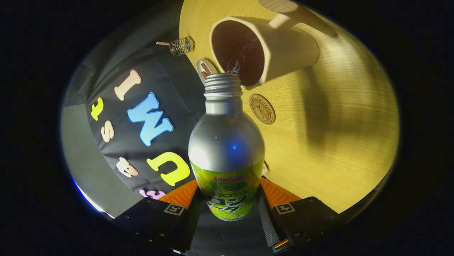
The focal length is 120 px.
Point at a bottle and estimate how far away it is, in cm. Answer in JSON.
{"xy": [227, 149], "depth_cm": 7.5}
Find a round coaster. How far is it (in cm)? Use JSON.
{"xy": [262, 108], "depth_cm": 31.8}
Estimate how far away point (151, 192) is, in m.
0.80
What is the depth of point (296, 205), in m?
0.06
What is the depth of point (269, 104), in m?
0.28
